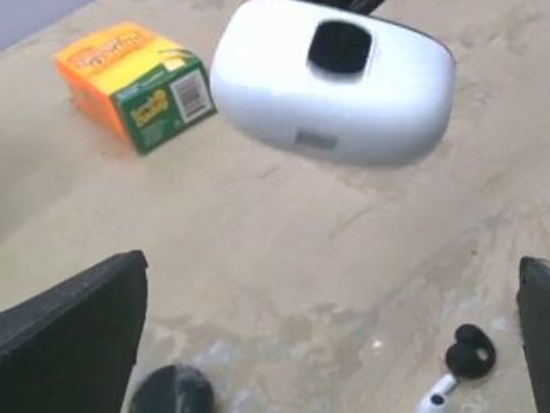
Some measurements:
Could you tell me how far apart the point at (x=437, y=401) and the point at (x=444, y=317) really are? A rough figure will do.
approximately 5 centimeters
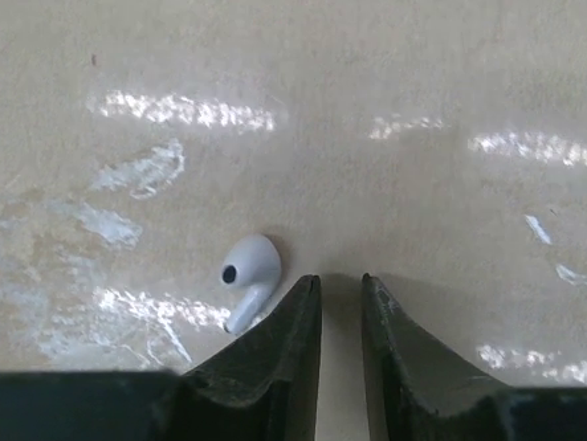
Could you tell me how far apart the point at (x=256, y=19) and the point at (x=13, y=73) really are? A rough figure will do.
approximately 8 centimeters
